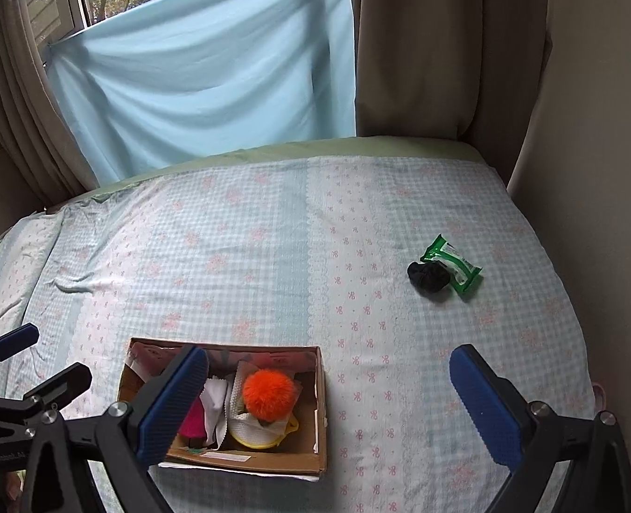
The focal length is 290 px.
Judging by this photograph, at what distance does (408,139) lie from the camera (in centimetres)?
81.1

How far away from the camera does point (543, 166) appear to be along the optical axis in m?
0.631

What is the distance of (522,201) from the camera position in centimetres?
77.1

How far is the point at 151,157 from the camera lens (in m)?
1.081

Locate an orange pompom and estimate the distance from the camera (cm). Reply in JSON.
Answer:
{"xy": [268, 393], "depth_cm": 33.4}

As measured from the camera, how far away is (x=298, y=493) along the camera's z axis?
0.310 meters

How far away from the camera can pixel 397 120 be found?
0.797m

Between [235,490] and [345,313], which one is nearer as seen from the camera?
[235,490]

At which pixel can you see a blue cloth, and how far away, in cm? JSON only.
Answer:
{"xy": [205, 68], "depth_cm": 80.8}

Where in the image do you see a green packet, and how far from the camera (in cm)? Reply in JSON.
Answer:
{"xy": [455, 264], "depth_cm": 47.3}

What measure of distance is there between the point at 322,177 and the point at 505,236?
46.9 cm

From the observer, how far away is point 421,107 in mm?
734

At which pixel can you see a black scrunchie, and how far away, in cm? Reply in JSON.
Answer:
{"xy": [429, 276], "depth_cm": 47.3}

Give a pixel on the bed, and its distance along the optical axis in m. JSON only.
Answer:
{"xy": [256, 250], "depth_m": 0.597}

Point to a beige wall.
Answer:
[606,134]

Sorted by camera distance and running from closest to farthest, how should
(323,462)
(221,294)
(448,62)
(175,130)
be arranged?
1. (323,462)
2. (221,294)
3. (448,62)
4. (175,130)

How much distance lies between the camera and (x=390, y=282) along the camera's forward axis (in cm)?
51.9

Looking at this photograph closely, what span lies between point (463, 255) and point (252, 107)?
0.880 m

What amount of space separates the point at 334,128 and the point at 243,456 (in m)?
1.071

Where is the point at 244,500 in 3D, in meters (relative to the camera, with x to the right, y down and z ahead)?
(-0.112, 0.365, 0.305)

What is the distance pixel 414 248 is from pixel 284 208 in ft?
1.005

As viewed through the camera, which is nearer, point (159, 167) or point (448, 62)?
point (448, 62)

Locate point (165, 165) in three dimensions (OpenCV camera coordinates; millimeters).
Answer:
(-676, -413, 1123)
